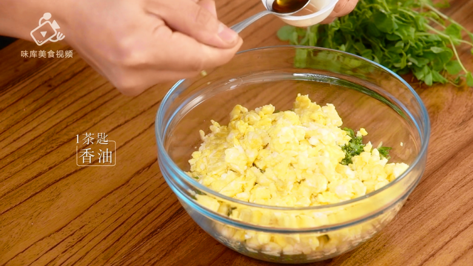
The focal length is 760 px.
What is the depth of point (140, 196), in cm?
65.5
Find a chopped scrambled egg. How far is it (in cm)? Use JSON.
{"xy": [285, 171], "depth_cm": 58.1}
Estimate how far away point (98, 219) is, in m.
0.637
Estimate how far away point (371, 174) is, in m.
0.588
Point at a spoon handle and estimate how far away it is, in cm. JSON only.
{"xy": [249, 21], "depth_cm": 58.2}
